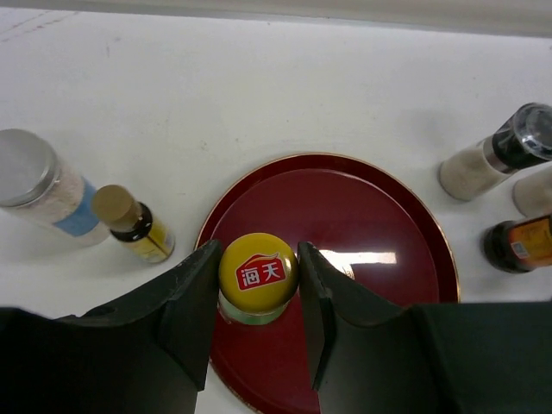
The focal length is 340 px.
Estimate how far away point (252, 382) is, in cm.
34.9
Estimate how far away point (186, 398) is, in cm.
8.8
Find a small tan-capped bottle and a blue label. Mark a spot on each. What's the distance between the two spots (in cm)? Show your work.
Small tan-capped bottle: at (141, 232), depth ≈ 27.7 cm
Blue label: at (83, 220), depth ≈ 31.2 cm
Gap across the image ≈ 6.9 cm
Depth gap = 31.2 − 27.7 = 3.5 cm
Total distance = √(gap across the image² + depth gap²) = √(6.9² + 3.5²) = 7.7 cm
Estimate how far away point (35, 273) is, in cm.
35.8
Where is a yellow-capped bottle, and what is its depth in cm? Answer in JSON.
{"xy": [257, 269], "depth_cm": 13.1}
